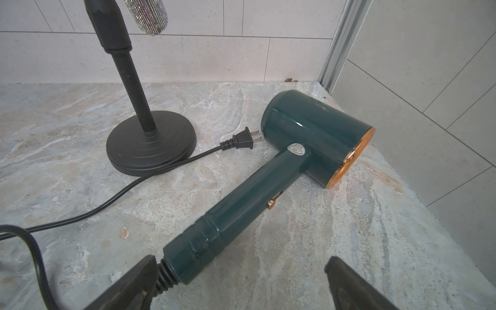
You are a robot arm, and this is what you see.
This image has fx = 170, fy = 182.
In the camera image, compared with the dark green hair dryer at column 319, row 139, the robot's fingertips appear lower.
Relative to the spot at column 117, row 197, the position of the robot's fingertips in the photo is lower.
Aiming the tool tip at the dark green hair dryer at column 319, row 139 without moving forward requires 0.083 m to the right and 0.027 m up.
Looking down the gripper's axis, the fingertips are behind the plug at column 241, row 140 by 0.171 m.
